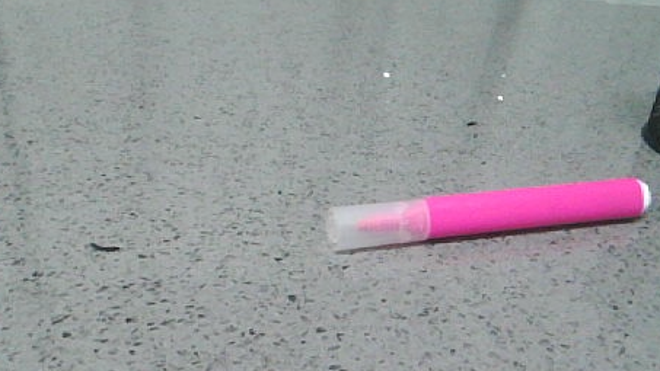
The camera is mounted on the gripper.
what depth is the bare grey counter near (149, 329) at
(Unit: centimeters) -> 21 cm
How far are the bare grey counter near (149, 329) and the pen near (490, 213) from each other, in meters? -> 0.13 m
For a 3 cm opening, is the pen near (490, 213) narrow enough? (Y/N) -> Y
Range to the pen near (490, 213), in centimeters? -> 26 cm
